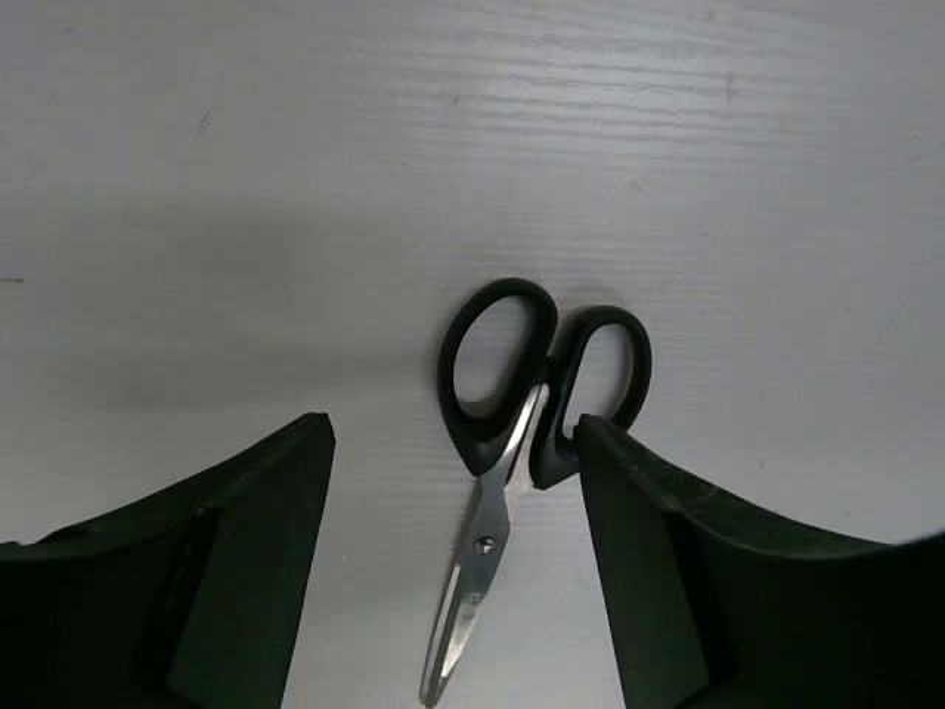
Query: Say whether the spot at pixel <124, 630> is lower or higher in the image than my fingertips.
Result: Lower.
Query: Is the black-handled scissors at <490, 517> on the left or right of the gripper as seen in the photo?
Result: Right.
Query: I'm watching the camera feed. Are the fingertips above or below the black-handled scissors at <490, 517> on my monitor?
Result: Above.
